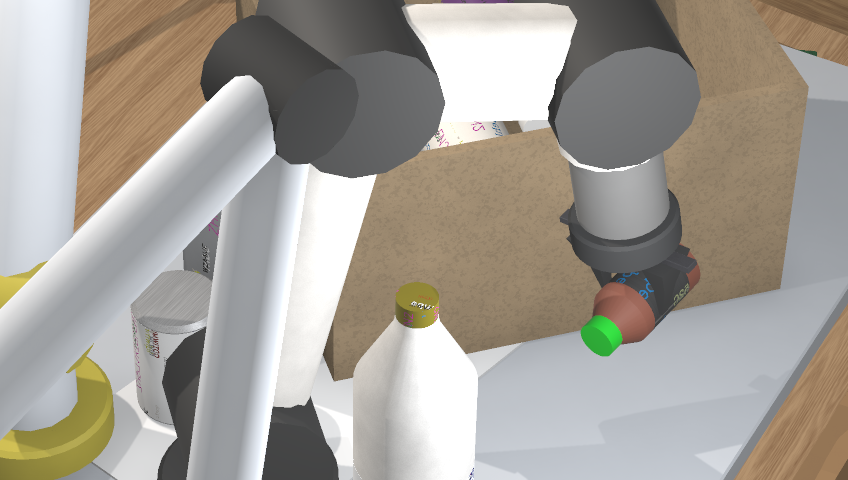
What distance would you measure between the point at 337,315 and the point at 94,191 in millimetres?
1687

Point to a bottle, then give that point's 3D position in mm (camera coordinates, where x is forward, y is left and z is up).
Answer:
(630,310), at (2033, -157, -54)

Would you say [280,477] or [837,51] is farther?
[837,51]

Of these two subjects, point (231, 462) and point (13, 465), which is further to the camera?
point (13, 465)

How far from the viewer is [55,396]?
6.862 ft

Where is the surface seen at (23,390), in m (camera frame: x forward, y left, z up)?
(1.341, 0.201, -0.076)

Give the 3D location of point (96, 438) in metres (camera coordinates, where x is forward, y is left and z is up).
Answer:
(2.113, 0.260, -0.157)

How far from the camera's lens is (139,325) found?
209.8 cm

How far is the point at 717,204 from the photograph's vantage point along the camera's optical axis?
86.84 inches

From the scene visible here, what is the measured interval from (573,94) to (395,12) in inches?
5.45

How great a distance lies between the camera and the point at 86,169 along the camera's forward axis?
3.823 metres

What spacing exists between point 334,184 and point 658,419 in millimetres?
454

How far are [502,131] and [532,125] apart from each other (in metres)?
0.037

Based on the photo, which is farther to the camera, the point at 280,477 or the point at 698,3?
the point at 698,3

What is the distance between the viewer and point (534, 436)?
216.0 centimetres

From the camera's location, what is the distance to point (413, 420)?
6.039 feet

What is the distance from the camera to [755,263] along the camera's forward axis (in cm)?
226.6

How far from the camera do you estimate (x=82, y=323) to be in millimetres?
1368
